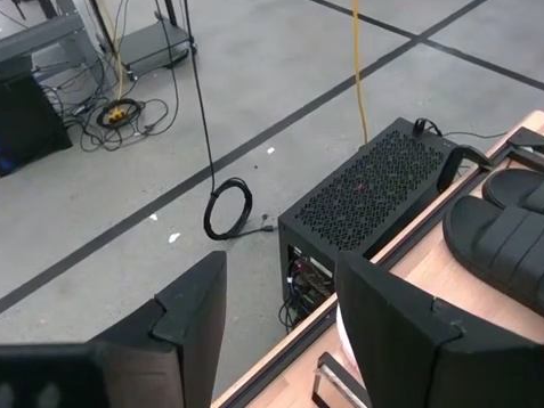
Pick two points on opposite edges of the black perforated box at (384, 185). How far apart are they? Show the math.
Physical span: about 66.0 cm
Edges: (281, 273), (442, 138)
Apparent span = sqrt((442 - 281)^2 + (273 - 138)^2) = 210 px
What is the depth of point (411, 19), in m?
2.788
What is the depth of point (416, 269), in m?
0.443
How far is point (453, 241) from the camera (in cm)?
43.8
